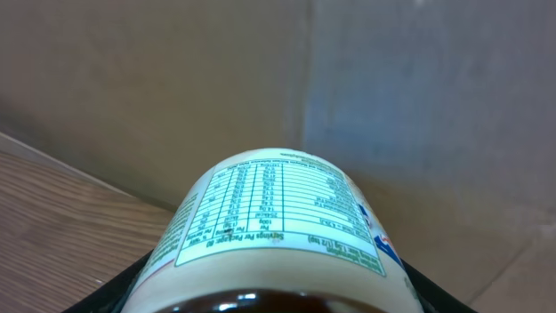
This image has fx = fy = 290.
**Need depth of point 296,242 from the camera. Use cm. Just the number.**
6.3

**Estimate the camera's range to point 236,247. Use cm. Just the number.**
6.1

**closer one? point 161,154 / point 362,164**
point 362,164

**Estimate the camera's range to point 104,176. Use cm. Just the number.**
34.7

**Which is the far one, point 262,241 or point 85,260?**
point 85,260

